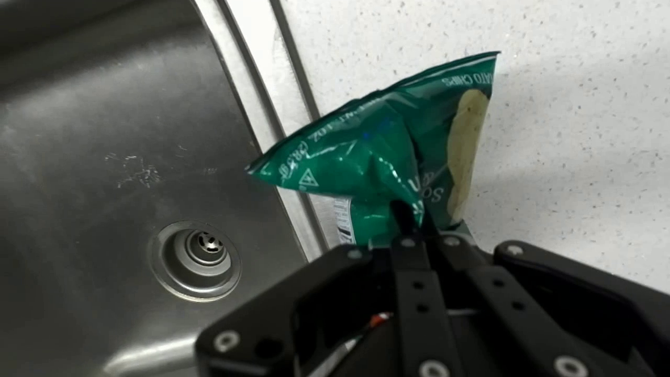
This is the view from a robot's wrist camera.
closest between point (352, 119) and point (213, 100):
Point (352, 119)
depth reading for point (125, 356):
52.4 cm
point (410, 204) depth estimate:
13.9 cm
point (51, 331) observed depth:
47.8 cm
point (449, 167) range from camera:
14.8 cm
